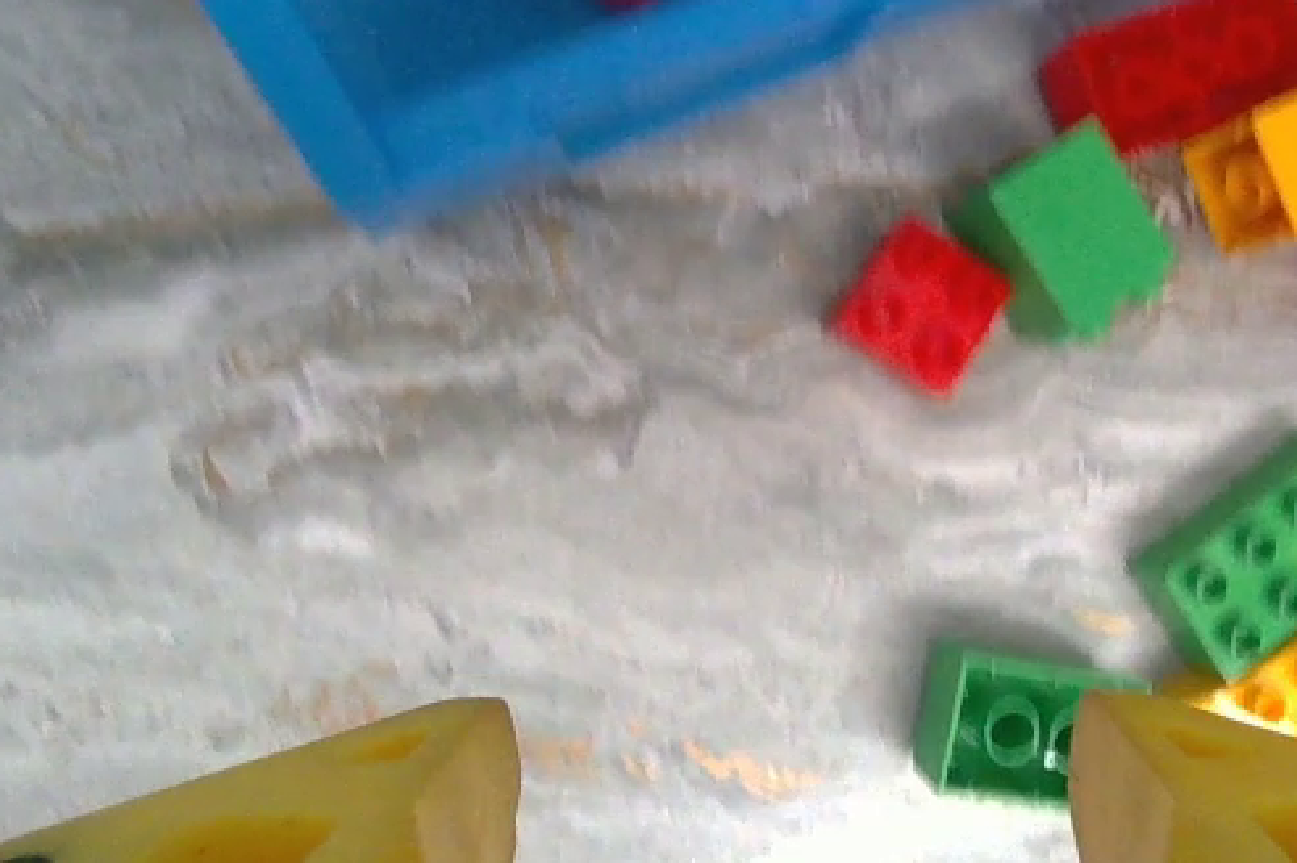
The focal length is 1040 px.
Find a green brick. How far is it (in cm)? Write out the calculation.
Pixel: (1064, 219)
Edge pixels: (1011, 279), (1139, 200)
Apparent size = sqrt((1139 - 1011)**2 + (279 - 200)**2) = 150 px
Actual size ~ 3.4 cm
Distance = focal length * actual size / apparent size = 1040 * 3.4 / 150 = 23.6 cm
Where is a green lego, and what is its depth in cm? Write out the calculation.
Pixel: (993, 730)
Edge pixels: (1014, 797), (1041, 660)
Apparent size = sqrt((1041 - 1014)**2 + (797 - 660)**2) = 140 px
Actual size ~ 3.3 cm
Distance = focal length * actual size / apparent size = 1040 * 3.3 / 140 = 24.5 cm
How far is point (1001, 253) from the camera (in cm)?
24.4
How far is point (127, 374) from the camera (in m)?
0.227
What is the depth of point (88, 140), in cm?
22.8
